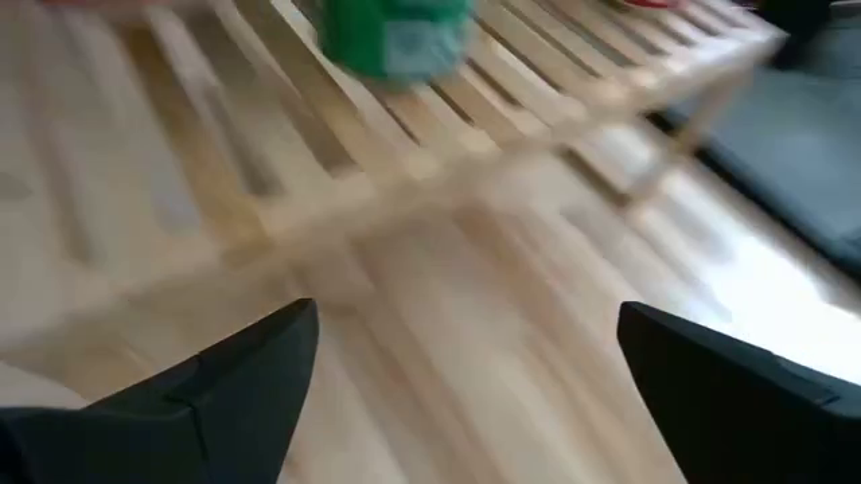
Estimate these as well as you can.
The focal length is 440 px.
[request] The shelf slats @ (404,135) is the target. How far do I shift sideways and vertically to align?
[reply] left: 2.4cm, up: 3.5cm
[request] Which horizontal and vertical shift centers the end effector on the green can @ (393,34)?
[reply] left: 2.8cm, up: 7.2cm
[request] Compute the depth of the green can @ (393,34) in camera coordinates.
[reply] approximately 16.4cm
[request] How far should I advance the hand so its fingertips are level with the shelf slats @ (404,135)?
[reply] approximately 8.1cm
